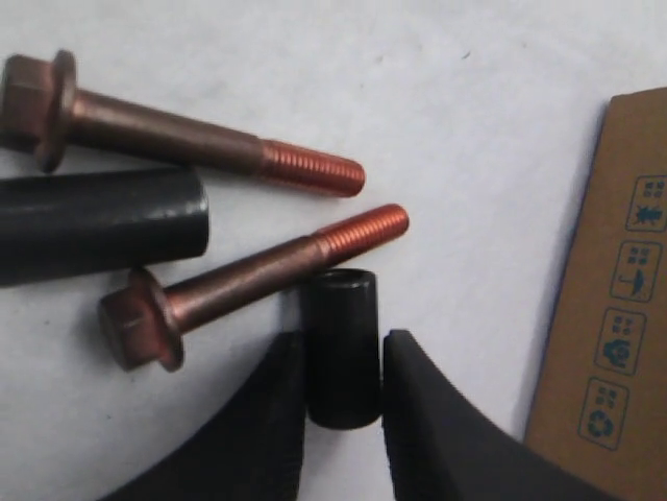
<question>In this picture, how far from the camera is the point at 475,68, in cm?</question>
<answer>The point at 475,68 appears at a camera distance of 14.4 cm.</answer>
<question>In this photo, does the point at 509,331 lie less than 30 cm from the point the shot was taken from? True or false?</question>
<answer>True.</answer>
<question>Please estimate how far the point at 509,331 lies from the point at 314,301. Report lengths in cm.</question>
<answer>The Euclidean distance from the point at 509,331 to the point at 314,301 measures 7.7 cm.</answer>
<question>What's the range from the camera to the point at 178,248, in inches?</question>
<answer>In camera coordinates, the point at 178,248 has a depth of 3.6 in.</answer>
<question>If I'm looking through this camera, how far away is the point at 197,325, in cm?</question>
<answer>The point at 197,325 has a depth from the camera of 9.9 cm.</answer>
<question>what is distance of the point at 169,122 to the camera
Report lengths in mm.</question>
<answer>The camera is separated from the point at 169,122 by 92 mm.</answer>
